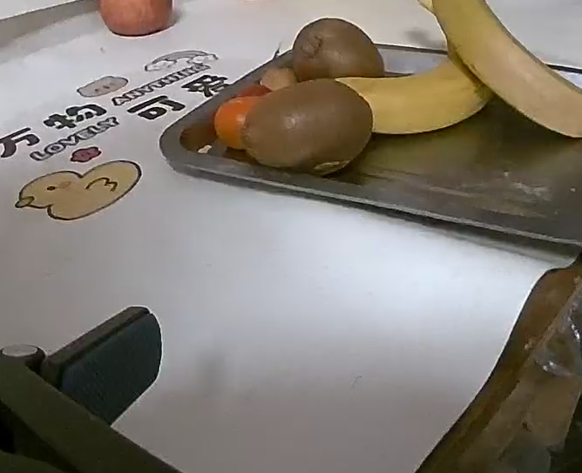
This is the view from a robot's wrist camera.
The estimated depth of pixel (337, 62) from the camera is 37.1 cm.
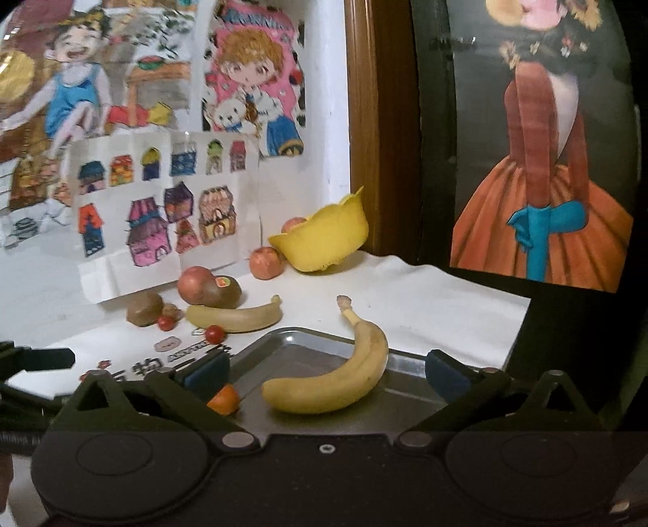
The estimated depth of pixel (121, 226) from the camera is 39.8 cm.
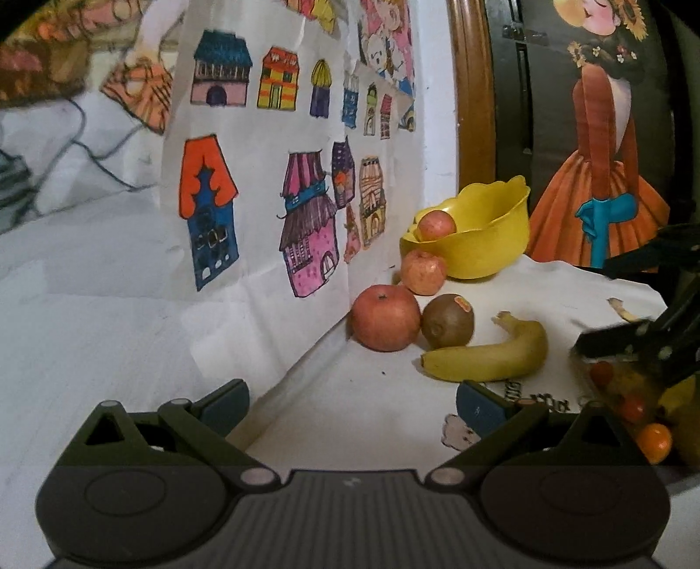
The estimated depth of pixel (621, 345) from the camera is 13.5 cm.
